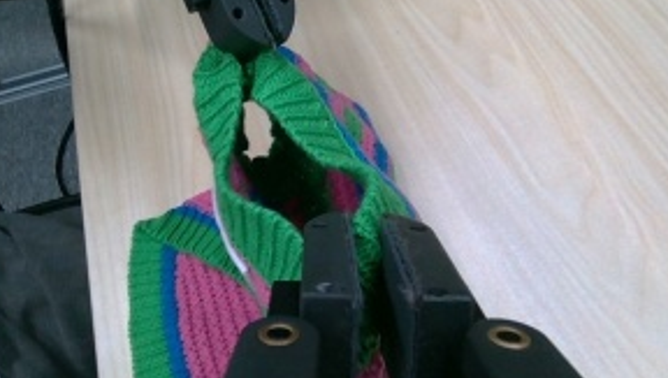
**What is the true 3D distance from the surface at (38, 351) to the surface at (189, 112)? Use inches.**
7.5 in

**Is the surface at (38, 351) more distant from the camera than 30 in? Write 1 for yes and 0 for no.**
0

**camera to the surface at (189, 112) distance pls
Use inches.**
11.8 in

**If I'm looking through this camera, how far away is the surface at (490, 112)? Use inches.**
11.2 in

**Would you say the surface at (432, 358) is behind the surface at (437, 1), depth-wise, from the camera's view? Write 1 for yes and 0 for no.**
0

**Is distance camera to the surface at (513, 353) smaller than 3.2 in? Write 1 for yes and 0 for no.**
1

